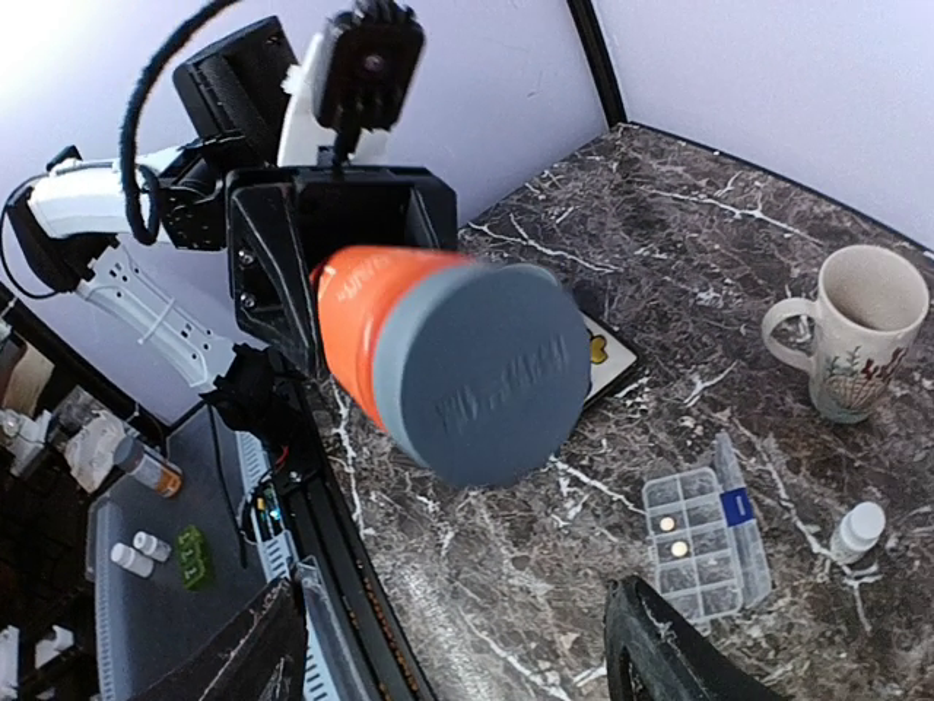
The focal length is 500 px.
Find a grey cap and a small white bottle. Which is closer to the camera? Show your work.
Grey cap: at (482, 364), depth: about 10.3 cm
Small white bottle: at (148, 544), depth: about 57.0 cm
Depths: 10.3 < 57.0
Answer: grey cap
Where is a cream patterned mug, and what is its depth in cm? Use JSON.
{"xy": [867, 313], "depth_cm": 31.8}
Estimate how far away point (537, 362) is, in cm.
11.0
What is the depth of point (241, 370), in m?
0.543
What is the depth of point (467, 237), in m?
0.763
